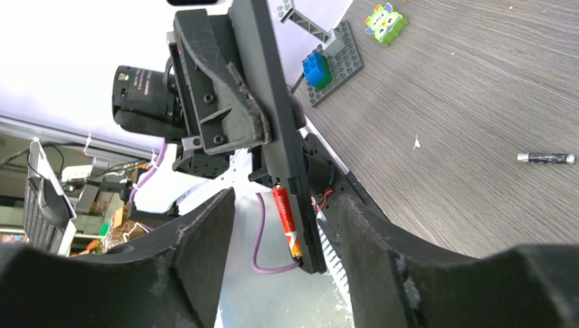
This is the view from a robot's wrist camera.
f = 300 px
How far should I advance the hand so its fingertips are level with the battery @ (x=278, y=190)?
0.5 inches
Given the gripper's current pointing direction, how far ahead of the fingertips is the blue brick?
Options: 8.9 inches | 15.5 inches
15.5 inches
can u tell if the blue brick is left or right of gripper
Options: right | left
right
